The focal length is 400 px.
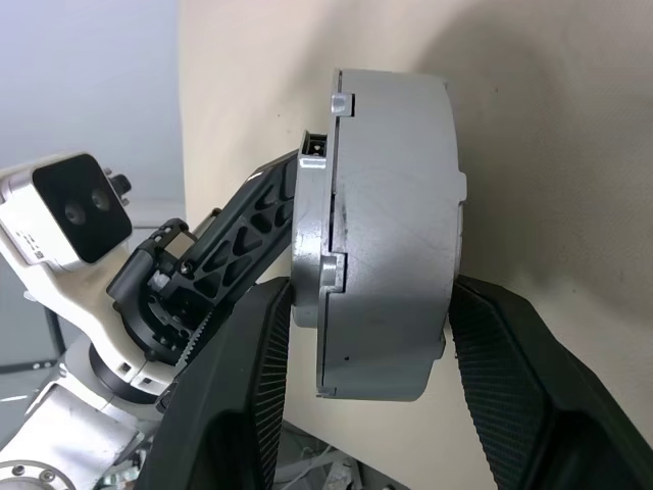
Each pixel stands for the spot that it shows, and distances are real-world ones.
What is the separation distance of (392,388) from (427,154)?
2.16 inches

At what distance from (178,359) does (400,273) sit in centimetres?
11.7

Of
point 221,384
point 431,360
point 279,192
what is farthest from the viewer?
point 279,192

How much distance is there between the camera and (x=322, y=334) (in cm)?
8.7

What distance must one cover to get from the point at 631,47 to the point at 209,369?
11.0cm

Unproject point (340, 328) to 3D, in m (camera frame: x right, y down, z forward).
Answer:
(0.004, 0.018, 0.086)

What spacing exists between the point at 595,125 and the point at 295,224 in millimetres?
75

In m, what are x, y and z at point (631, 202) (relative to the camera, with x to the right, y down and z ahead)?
(0.070, -0.010, 0.091)

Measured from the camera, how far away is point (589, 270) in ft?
0.326

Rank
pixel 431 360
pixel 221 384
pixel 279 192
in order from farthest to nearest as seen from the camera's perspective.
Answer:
pixel 279 192 > pixel 431 360 > pixel 221 384

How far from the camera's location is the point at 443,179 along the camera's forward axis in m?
0.082

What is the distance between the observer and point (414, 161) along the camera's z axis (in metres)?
0.083

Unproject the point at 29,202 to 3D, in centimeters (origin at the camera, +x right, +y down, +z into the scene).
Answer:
(-9.9, -1.5, 13.4)

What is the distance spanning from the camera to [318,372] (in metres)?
0.095

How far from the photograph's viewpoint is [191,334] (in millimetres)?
157

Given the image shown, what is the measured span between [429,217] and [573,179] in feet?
0.157

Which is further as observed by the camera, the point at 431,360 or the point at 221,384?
the point at 431,360

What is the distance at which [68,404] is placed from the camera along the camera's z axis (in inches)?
6.83

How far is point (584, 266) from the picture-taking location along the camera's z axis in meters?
0.100

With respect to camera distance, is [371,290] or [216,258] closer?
[371,290]

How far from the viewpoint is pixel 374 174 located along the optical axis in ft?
0.271

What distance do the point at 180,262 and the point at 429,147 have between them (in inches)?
3.99

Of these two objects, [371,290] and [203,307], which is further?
[203,307]
